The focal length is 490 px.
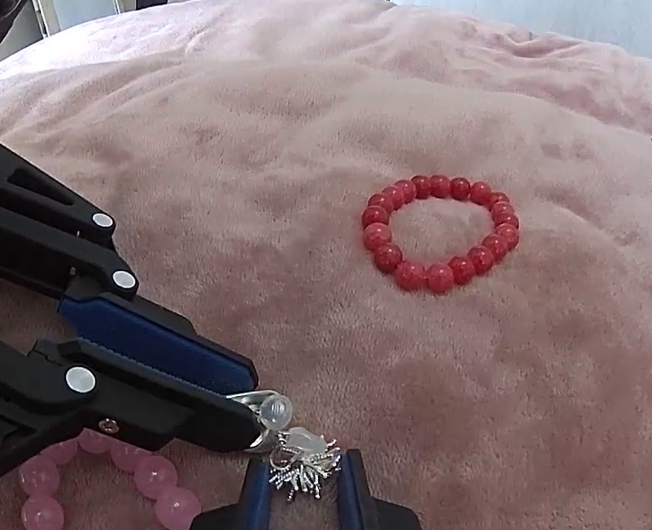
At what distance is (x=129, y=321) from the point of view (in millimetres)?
122

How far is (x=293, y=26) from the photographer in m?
0.379

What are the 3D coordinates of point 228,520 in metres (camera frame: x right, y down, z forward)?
(-0.020, 0.052, 0.087)

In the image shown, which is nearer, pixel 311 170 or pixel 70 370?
pixel 70 370

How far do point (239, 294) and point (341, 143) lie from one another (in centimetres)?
10.3

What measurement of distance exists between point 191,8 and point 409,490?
19.61 inches

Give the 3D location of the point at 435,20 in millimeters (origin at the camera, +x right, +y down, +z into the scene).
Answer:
(100, -227, 395)

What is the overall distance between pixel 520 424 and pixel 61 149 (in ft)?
0.759

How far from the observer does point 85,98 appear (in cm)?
26.6

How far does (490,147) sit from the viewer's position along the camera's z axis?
0.233 m

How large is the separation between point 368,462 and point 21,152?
22.1cm

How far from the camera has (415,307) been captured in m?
0.157

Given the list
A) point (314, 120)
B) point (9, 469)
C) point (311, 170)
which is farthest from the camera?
point (314, 120)

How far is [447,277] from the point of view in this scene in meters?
0.162

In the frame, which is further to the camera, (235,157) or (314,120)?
(314,120)

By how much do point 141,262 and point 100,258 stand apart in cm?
3.7

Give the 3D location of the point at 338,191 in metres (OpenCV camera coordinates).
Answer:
(0.005, -0.030, 0.199)

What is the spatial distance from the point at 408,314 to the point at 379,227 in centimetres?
3.7

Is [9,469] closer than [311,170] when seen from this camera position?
Yes

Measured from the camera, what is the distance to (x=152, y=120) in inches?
9.05

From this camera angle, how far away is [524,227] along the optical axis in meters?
0.189

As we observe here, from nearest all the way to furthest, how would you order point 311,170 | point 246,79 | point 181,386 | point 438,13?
point 181,386 → point 311,170 → point 246,79 → point 438,13

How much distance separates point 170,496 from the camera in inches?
4.31
